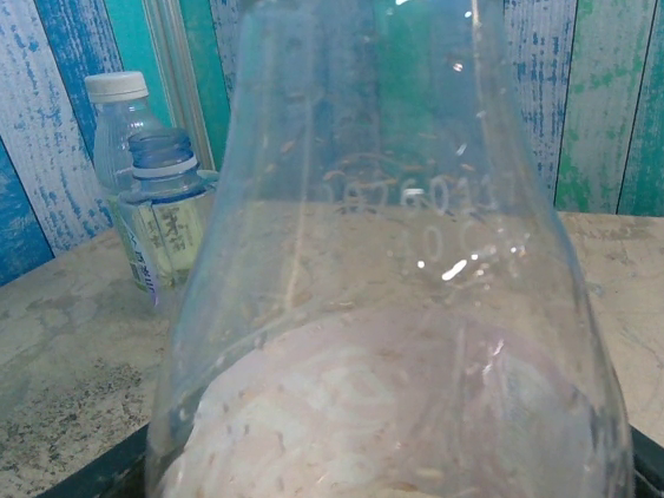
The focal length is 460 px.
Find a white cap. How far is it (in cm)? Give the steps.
Pixel: (122, 85)
Edge pixels: (114, 72), (118, 100)
Size in pixels = √((118 - 114)² + (100 - 72)²) = 28 px
Physical size ≈ 2.0 cm
Depth = focal length · physical size / size in pixels = 460 · 2.0 / 28 = 32.9 cm
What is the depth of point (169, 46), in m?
0.667
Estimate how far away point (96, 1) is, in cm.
57.2
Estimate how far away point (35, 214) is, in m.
0.522
